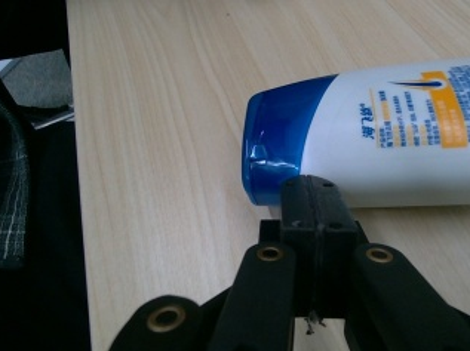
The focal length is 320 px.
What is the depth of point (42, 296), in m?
0.208
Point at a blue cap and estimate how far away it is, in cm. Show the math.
Location: (279, 141)
Endpoints: (250, 198), (294, 84)
Span in pixels = sqrt((294 - 250)^2 + (198 - 84)^2) = 122 px
True span ≈ 4.5 cm
Distance = focal length * true span / span in pixels = 320 * 4.5 / 122 = 11.8 cm
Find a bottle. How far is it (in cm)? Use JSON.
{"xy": [436, 125], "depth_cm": 10.6}
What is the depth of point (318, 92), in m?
0.120
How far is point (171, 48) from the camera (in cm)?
19.4
